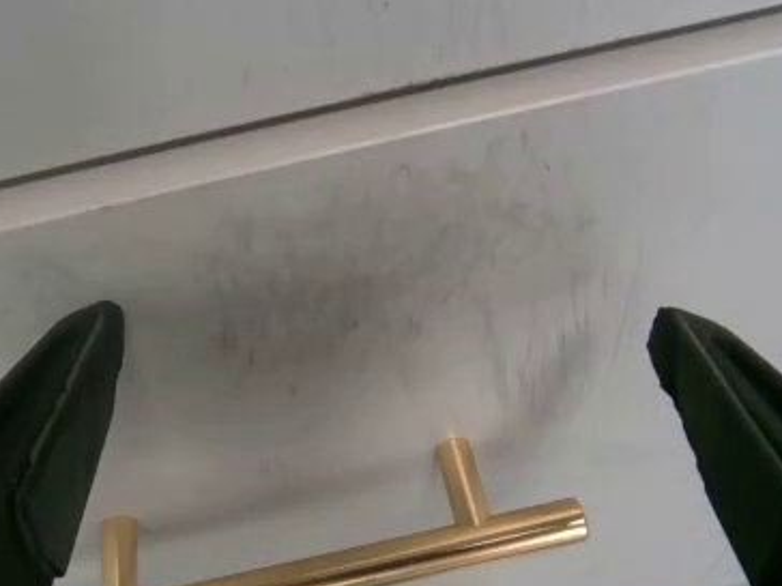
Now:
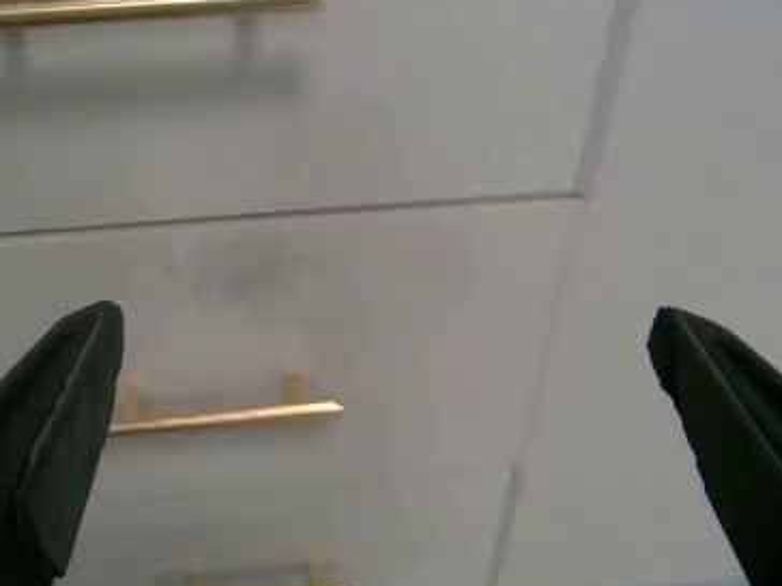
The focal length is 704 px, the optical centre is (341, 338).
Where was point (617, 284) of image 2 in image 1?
out of view
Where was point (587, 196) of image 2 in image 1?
out of view
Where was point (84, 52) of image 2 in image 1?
out of view
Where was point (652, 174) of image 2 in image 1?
out of view
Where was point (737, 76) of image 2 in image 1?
out of view
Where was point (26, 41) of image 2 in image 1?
out of view
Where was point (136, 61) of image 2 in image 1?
out of view
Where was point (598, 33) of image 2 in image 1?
out of view
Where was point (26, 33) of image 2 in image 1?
out of view
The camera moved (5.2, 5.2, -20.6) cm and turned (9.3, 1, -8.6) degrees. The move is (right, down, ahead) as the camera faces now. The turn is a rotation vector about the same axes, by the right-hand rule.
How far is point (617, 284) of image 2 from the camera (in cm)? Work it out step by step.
Same point in image 1: out of view, so can't triangulate
Depth by eye ~ 43.1 cm
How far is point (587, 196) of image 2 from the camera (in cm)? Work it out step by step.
Same point in image 1: out of view, so can't triangulate
Depth by eye ~ 38.2 cm
